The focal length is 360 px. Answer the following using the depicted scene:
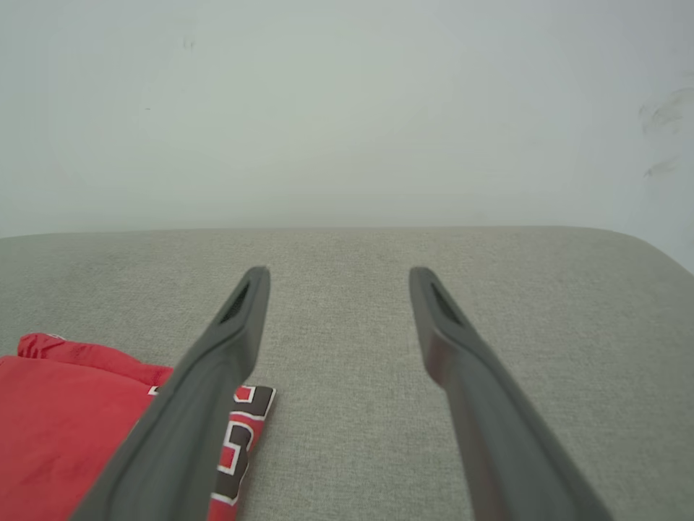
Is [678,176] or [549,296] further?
[678,176]

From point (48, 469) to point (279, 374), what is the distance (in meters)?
0.151

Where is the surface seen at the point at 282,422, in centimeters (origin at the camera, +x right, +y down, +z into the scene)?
(-4.6, 11.3, 24.7)

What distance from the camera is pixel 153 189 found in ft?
2.276

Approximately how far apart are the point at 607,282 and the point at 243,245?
421mm

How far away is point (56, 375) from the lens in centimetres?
24.3

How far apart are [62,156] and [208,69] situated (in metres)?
0.382

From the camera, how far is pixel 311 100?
0.572m

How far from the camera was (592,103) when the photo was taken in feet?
1.755

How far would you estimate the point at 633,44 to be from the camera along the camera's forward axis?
48.8 cm

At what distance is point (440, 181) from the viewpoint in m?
0.624

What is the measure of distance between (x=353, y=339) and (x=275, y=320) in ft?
0.257

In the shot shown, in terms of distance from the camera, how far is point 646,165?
575 millimetres

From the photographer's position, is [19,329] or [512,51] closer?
[19,329]

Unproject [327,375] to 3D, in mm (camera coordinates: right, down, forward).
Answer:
(-15, 89, 277)

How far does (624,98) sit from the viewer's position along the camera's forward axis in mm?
526

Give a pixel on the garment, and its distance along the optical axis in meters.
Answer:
(16, 428), 0.208 meters
